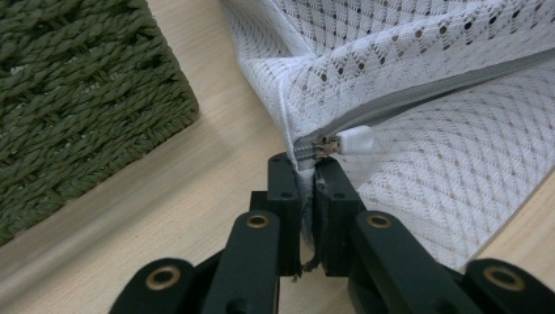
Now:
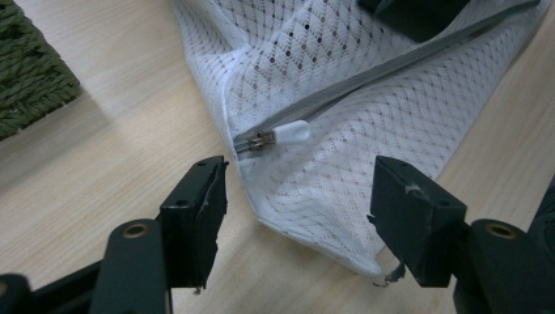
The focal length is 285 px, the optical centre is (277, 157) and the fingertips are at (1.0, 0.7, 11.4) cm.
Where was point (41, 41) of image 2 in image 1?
[176, 69]
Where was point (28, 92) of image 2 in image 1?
[157, 118]
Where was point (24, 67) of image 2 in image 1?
[158, 95]
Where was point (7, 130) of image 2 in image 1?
[134, 155]
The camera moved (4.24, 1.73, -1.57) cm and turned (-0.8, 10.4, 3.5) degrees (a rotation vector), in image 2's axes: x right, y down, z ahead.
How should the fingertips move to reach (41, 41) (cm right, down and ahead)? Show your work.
In image 1: (176, 69)
Lens distortion: small
Without the rotation = (176, 69) rotated by (0.8, -10.4, -3.5) degrees = (106, 65)
Disparity in x = 106 - 41 = 65 px
Pixels from centre = 106 - 277 = -171 px
Depth = (focal length × move right - pixels from centre × move ahead) / disparity = (285 × 4.24 - (-171) × (-1.57)) / 65 = (1208.4 - 268.47) / 65 = 939.93 / 65 = 14.5 cm
Right of the camera ≈ -12.2 cm
Down from the camera ≈ -6.0 cm
From the fingertips = (right, down, depth) - fingertips = (-12.2, -6.0, 14.5) - (1.0, 0.7, 11.4) = (-13.2, -6.7, 3.1) cm
Between the fingers? no
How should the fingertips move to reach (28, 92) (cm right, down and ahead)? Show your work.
In image 1: (157, 118)
Lens distortion: small
Without the rotation = (157, 118) rotated by (0.8, -10.4, -3.5) degrees = (87, 120)
Disparity in x = 87 - 28 = 59 px
Pixels from centre = 87 - 277 = -190 px
Depth = (focal length × move right - pixels from centre × move ahead) / disparity = (285 × 4.24 - (-190) × (-1.57)) / 59 = (1208.4 - 298.3) / 59 = 910.1 / 59 = 15.4 cm
Right of the camera ≈ -13.6 cm
Down from the camera ≈ -3.6 cm
From the fingertips = (right, down, depth) - fingertips = (-13.6, -3.6, 15.4) - (1.0, 0.7, 11.4) = (-14.6, -4.3, 4.0) cm
Between the fingers? no
